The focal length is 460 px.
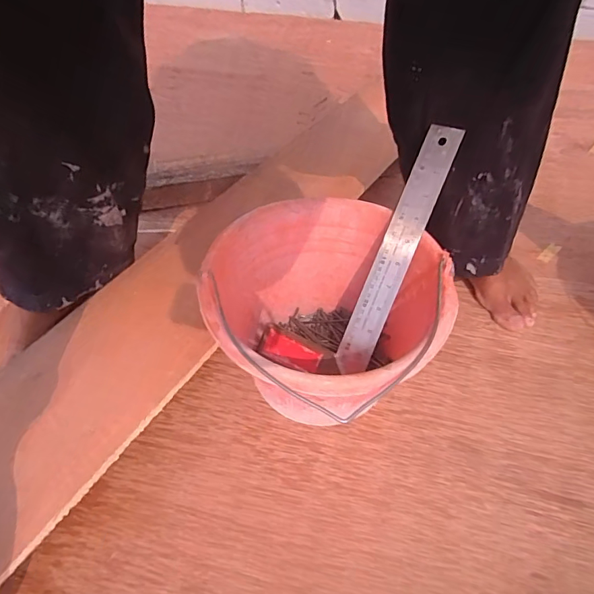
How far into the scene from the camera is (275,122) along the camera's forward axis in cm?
94.9

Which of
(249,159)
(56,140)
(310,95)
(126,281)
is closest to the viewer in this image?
(56,140)

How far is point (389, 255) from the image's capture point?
1.586 ft

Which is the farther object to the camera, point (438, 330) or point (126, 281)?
point (126, 281)

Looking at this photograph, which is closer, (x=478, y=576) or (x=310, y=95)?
(x=478, y=576)

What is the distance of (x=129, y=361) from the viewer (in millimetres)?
490

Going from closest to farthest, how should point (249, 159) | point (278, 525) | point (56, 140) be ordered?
point (56, 140) < point (278, 525) < point (249, 159)

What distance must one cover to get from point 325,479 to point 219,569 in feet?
0.417

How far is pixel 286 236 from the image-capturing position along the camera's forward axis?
53.3cm

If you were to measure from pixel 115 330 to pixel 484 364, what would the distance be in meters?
0.439

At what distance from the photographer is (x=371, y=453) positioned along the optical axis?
1.584 feet

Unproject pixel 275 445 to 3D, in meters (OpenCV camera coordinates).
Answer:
(-0.023, 0.158, 0.487)

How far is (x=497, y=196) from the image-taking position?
48.1 cm

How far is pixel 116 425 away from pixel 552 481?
434mm

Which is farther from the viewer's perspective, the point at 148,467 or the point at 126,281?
the point at 126,281

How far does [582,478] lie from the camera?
466 mm

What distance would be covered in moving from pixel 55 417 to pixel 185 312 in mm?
169

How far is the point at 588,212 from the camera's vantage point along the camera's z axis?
0.766 metres

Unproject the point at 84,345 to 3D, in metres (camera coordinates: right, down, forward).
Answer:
(-0.235, 0.053, 0.507)

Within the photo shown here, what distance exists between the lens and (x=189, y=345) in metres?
0.506

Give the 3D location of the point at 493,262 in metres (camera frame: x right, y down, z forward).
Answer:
(0.242, -0.043, 0.563)

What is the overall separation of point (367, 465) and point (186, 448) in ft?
0.624

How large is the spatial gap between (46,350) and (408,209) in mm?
419
